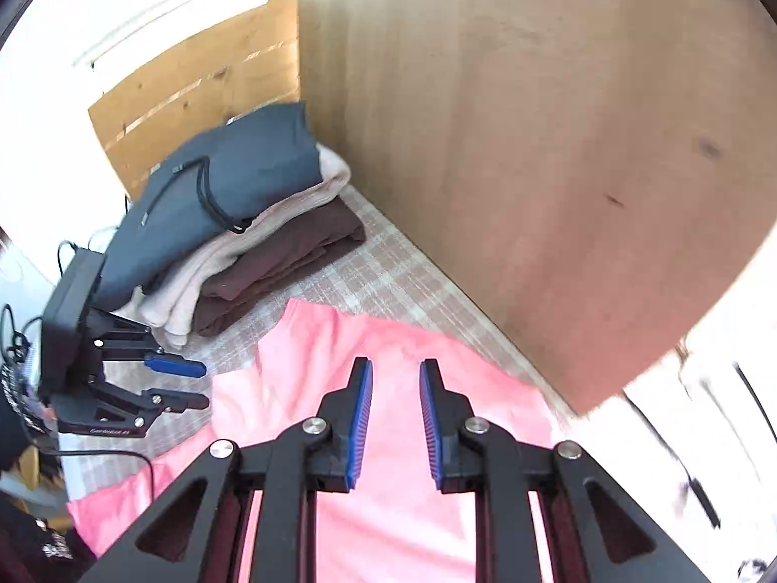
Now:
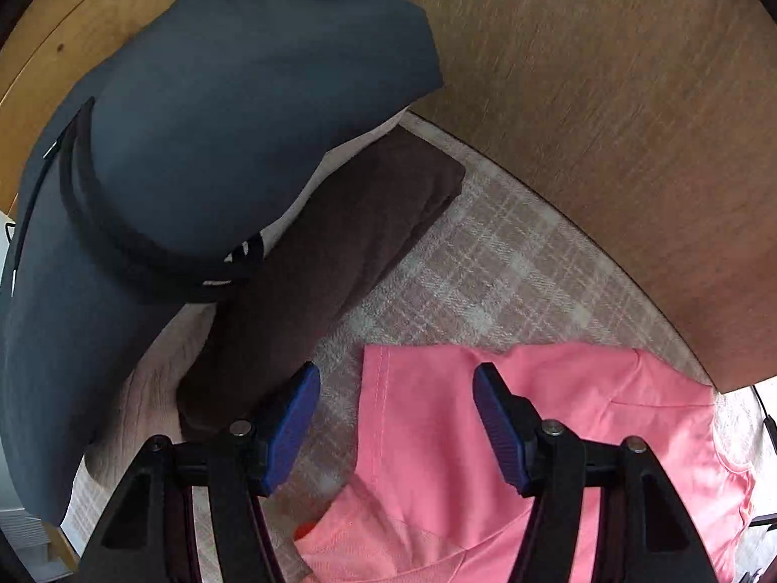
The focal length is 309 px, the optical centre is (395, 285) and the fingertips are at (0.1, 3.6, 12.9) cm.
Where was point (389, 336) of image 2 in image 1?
[305, 298]
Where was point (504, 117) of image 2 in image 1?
[403, 197]
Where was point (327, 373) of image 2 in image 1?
[272, 310]
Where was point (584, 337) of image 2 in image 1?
[413, 323]
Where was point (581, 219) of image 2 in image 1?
[438, 259]
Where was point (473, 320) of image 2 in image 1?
[348, 300]
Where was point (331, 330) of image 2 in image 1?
[281, 291]
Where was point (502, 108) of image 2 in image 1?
[403, 192]
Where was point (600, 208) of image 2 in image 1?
[450, 253]
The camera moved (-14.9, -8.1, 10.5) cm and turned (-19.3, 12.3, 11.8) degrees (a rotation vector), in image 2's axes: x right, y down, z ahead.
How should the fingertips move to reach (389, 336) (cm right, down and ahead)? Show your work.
Same point in image 1: (305, 298)
Lens distortion: small
Corrected for the turn = (305, 298) rotated by (19.3, -12.3, -11.8) degrees = (216, 216)
Shift in x = 216 - 389 = -173 px
Pixels from centre = 216 - 395 = -179 px
Depth = (focal length × move right - pixels from centre × move ahead) / shift = (309 × (-14.9) - (-179) × 10.5) / (-173) = (-4604.1 - (-1879.5)) / (-173) = -2724.6 / (-173) = 15.7 cm
Right of the camera = (x - centre x) × depth / focal length = (389 - 395) × 15.7 / 309 = -0.3 cm
Down from the camera = (y - centre y) × depth / focal length = (336 - 285) × 15.7 / 309 = 2.6 cm
Offset = (right, down, depth) - fingertips = (-0.3, 2.6, 15.7) - (0.1, 3.6, 12.9) = (-0.4, -1.0, 2.8) cm
If I closed now, would that point be between the fingertips? no
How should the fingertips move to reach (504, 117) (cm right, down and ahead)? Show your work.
Same point in image 1: (403, 197)
Lens distortion: too large to triangulate
Estimated depth ≈ 14.5 cm
Right of the camera ≈ 6.1 cm
Down from the camera ≈ -9.4 cm
Offset = (right, down, depth) - fingertips = (6.1, -9.4, 14.5) - (0.1, 3.6, 12.9) = (6.0, -13.0, 1.6) cm
If I closed now, would that point be between the fingertips? no
